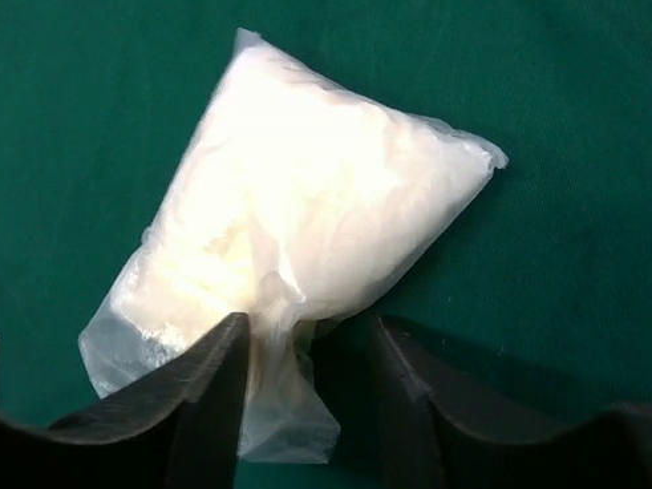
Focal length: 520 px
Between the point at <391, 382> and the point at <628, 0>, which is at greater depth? the point at <628, 0>
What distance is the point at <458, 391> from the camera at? 8.7 cm
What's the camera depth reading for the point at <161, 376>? 9.5 cm
